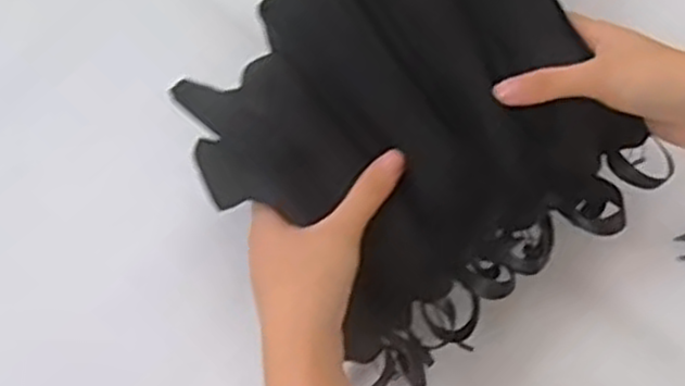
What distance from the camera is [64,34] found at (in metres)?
0.641

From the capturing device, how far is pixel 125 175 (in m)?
0.638

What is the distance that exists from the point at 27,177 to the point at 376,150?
295 millimetres

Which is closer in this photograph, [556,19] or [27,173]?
[556,19]

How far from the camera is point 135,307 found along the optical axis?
612 millimetres

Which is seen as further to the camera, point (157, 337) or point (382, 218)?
point (157, 337)

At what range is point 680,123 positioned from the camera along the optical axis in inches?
17.22

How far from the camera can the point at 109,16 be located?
0.653m

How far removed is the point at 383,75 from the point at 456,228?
0.315ft

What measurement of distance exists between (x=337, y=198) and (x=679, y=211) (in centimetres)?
25.2

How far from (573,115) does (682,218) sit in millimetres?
140

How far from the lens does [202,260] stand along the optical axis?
63.4 centimetres

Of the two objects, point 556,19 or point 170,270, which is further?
point 170,270

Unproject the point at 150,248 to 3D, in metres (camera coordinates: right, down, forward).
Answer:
(-0.145, 0.041, 0.627)

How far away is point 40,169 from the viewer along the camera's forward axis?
62.3 centimetres

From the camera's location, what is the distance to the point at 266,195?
470 millimetres

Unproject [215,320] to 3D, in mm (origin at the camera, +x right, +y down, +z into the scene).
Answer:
(-94, 94, 619)

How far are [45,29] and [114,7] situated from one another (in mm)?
56

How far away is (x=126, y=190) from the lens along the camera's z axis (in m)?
0.637

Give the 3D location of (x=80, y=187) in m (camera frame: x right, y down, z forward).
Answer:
(-0.198, -0.004, 0.628)

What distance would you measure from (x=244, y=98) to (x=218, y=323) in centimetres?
20.1
